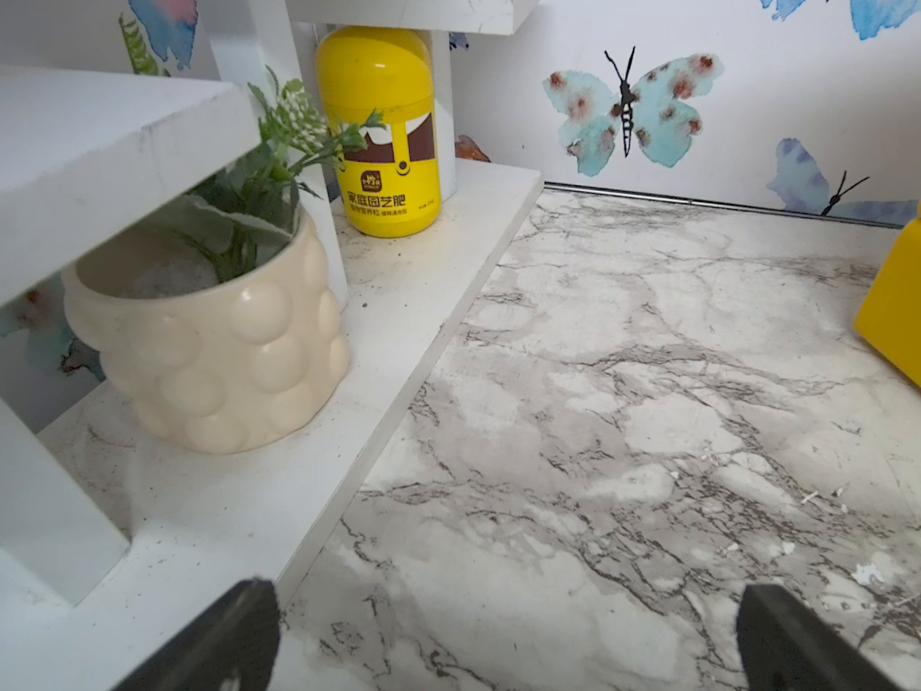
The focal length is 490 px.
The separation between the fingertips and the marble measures 6.9 in.
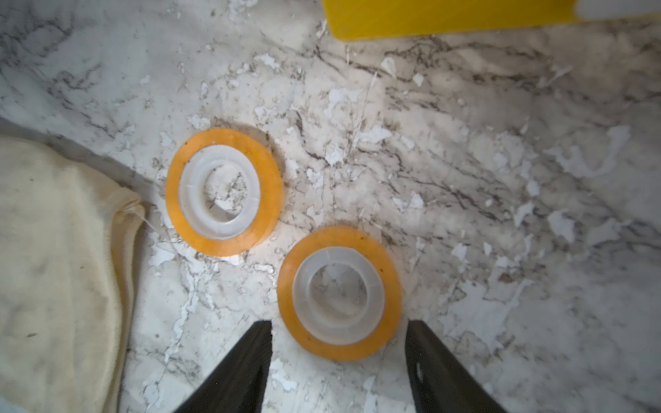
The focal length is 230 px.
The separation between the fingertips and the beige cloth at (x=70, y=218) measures 5.3 in.
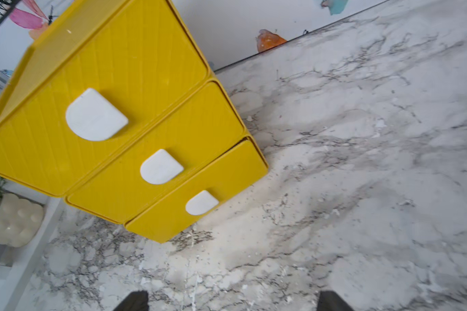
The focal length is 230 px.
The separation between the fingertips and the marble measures 11.0 in.
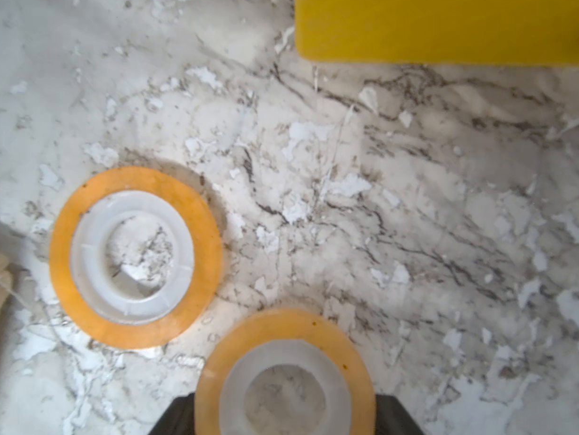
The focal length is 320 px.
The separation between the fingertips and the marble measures 3.6 in.
